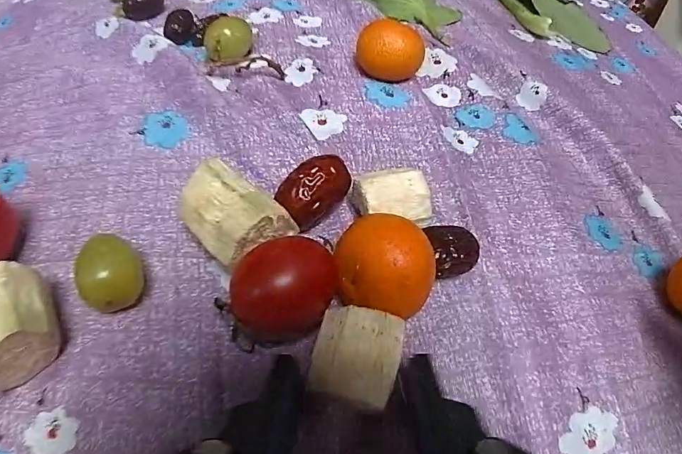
Q: Can you estimate how wide the red tomato at (284, 287) actually is? I need it in metres.
A: around 0.032 m
Q: Please tell me whether the red tomato at (284, 287) or the small green round fruit at (228, 40) is farther from the camera.
A: the small green round fruit
Q: How far are the red tomato at (284, 287) and the small green round fruit at (228, 40) from each other? I need it in metres.
A: around 0.153 m
